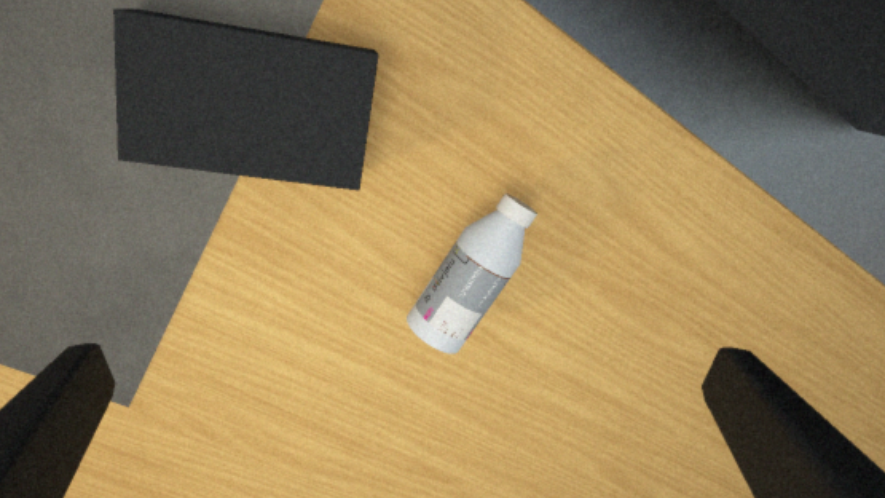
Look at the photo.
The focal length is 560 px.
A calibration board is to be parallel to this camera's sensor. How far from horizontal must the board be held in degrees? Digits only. 25
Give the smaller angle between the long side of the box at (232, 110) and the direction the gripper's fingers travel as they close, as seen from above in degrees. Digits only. 9
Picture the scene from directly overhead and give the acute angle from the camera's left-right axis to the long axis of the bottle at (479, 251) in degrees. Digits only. 57
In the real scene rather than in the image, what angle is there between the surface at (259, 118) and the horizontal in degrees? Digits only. 0
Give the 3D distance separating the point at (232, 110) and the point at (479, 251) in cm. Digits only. 20
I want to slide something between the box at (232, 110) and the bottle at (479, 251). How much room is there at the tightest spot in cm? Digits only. 9
